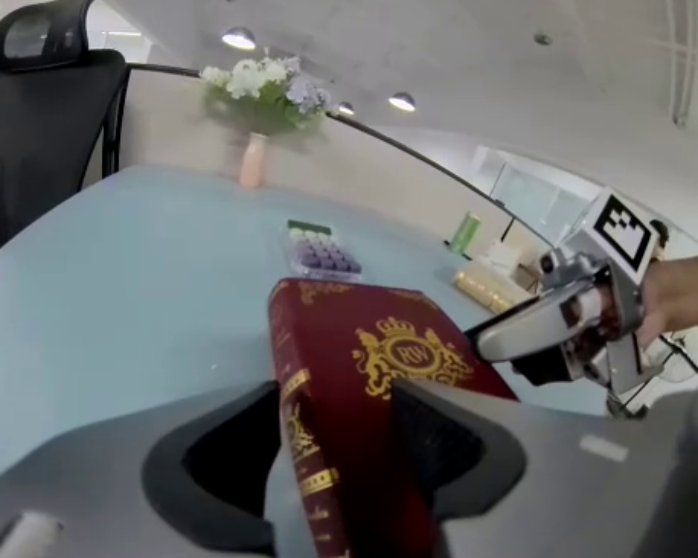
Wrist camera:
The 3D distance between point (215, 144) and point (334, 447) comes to twenty-six inches.
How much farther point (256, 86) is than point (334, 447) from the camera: ten inches.
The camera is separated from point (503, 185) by one hundred seventy-nine inches.
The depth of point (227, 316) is seven inches.
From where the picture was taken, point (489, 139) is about one hundred thirty inches away.
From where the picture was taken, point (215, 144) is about nineteen inches away.
